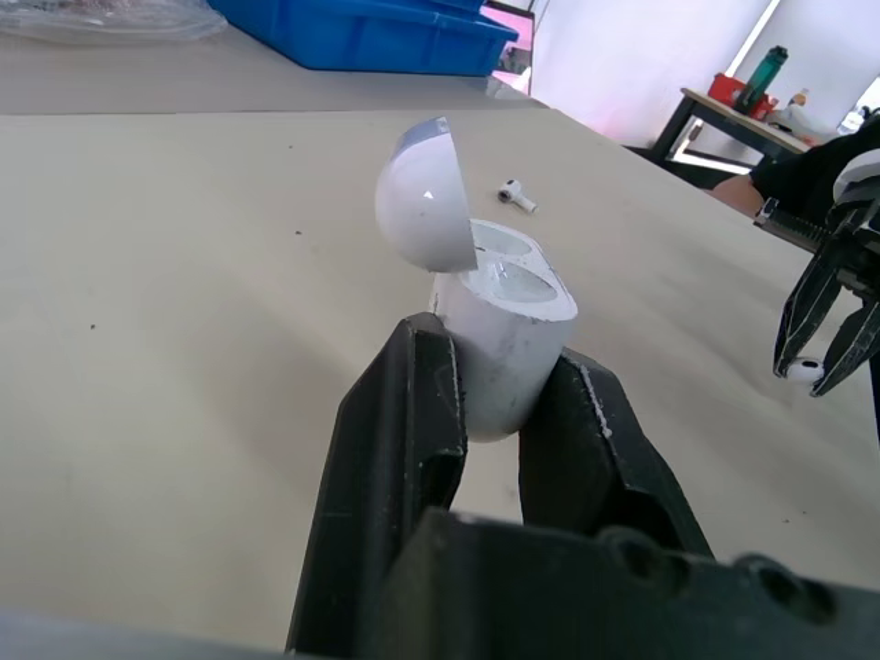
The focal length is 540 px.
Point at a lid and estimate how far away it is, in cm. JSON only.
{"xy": [422, 213], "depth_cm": 7.4}
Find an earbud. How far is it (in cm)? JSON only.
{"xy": [512, 191], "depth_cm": 35.8}
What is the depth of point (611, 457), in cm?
6.5
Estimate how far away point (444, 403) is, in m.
0.07
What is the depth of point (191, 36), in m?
0.38
